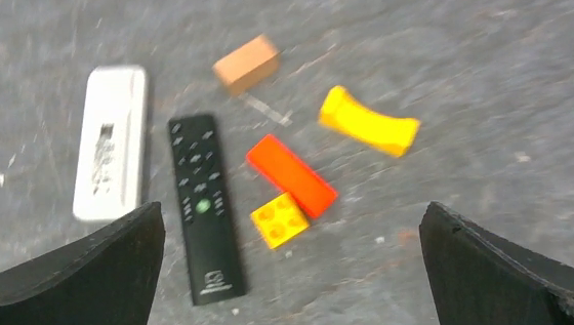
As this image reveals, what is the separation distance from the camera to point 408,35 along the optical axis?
16.19 inches

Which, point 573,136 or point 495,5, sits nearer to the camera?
point 573,136

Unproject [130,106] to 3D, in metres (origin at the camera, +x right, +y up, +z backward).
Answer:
(-0.128, 0.046, -0.366)

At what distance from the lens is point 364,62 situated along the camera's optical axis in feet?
1.317

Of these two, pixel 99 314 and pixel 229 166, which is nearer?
pixel 99 314

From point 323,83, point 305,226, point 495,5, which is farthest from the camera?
point 495,5

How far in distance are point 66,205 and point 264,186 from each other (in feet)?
0.524

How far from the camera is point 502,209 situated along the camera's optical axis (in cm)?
35.4

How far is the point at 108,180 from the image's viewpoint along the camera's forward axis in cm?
34.0

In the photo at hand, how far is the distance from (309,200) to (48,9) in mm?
310

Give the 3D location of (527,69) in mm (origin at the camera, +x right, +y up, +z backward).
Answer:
(221, 86, -399)

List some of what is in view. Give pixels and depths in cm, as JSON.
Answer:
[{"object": "black remote", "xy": [206, 208], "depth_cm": 34.1}, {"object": "brown block", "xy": [245, 64], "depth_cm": 37.2}, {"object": "desk", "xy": [480, 15], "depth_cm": 41.9}]

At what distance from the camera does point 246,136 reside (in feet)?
1.235

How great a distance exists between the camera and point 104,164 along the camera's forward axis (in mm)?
345

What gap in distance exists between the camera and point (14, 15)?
1.379 feet

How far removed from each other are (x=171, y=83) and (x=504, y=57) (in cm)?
30.5

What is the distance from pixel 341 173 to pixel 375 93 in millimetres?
82

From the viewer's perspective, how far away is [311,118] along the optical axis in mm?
382
